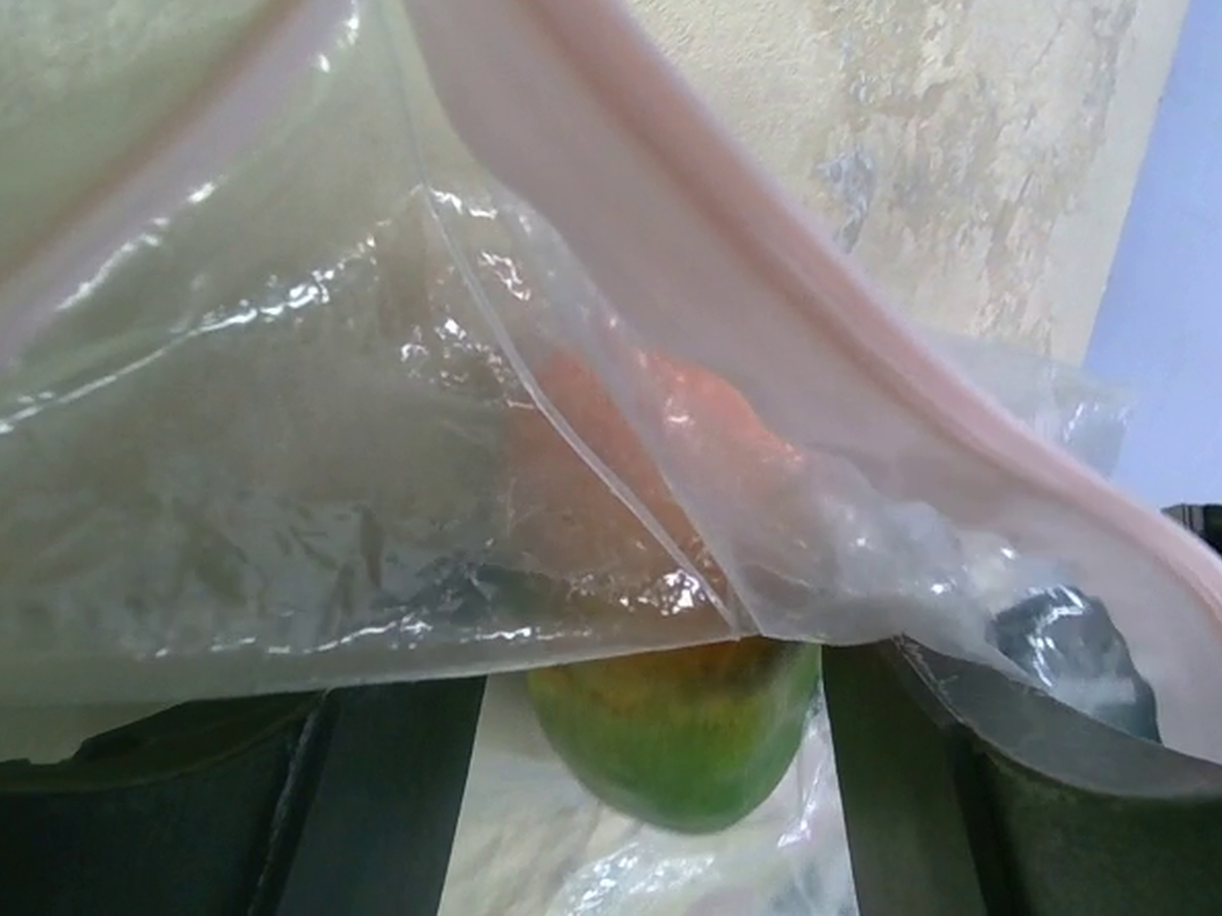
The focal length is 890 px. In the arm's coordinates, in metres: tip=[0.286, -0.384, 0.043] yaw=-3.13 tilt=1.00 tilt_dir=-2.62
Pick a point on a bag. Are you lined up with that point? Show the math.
Bag: at (189, 483)
Where the gripper would land, going straight down: (655, 573)
Gap right in the image ~ -0.056 m
Gap up in the image ~ 0.031 m
Image right, in the arm's axes = (cos(yaw), sin(yaw)) = (cos(-3.13), sin(-3.13)) = (-1.000, -0.012)
Image up, in the arm's axes = (-sin(yaw), cos(yaw)) = (0.012, -1.000)
Move = gap right * image right + gap up * image up = -0.056 * (-1.000, -0.012) + 0.031 * (0.012, -1.000) = (0.056, -0.030) m
New position = tip + move = (0.286, -0.384) + (0.056, -0.030) = (0.342, -0.414) m
Length of the move = sqrt(0.056**2 + (-0.030)**2) = 0.064 m
Lined up (within 0.02 m)? 0.064 >= 0.02, so no
